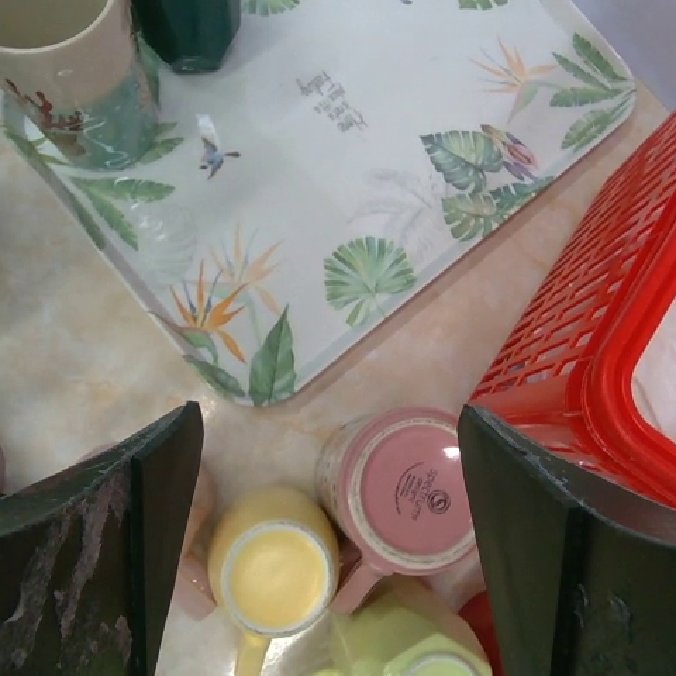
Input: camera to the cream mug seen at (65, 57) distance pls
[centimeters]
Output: 27.6 cm
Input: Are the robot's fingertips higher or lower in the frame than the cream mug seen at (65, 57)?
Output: lower
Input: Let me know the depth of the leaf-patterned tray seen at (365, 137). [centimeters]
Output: 43.6 cm
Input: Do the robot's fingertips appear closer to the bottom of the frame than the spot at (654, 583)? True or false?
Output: false
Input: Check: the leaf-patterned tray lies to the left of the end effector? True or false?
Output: false
